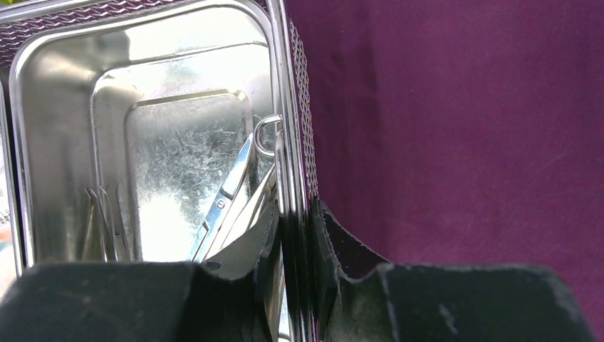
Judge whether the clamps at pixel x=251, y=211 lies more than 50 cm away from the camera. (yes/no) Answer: no
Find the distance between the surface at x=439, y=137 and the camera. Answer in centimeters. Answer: 17.1 cm
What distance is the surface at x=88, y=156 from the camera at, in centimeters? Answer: 21.0 cm
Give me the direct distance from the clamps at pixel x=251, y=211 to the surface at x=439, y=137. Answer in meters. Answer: 0.116 m
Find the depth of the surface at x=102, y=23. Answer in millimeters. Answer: 170 mm
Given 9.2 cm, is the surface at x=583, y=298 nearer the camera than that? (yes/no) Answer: no
